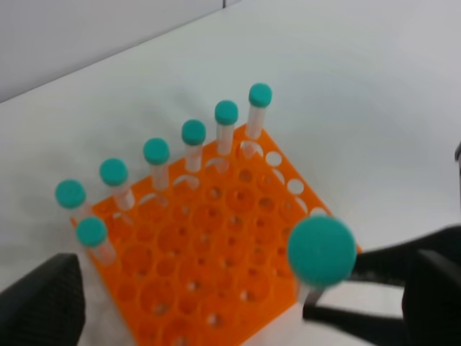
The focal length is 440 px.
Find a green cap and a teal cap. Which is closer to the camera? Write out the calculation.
Green cap: pixel (194, 131), depth ≈ 36.7 cm
Teal cap: pixel (69, 192), depth ≈ 32.2 cm
Compare the depths: 32.2 < 36.7
Closer to the camera: teal cap
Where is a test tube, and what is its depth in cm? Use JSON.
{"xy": [112, 169], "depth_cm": 33.8}
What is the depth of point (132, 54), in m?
0.544
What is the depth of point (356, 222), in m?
0.458
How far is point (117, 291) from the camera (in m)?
0.379
